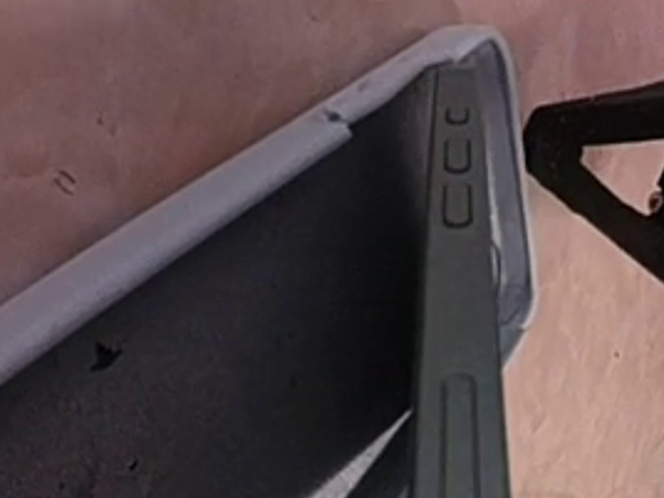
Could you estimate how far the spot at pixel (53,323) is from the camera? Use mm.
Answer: 94 millimeters
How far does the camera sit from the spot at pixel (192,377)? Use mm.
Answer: 114 millimeters
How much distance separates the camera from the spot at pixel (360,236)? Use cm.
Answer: 14.3 centimeters
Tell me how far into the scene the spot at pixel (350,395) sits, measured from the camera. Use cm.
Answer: 14.2 centimeters
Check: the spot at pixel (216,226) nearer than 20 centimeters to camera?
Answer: yes
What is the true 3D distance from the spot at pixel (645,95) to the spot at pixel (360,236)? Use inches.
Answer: 3.9 inches
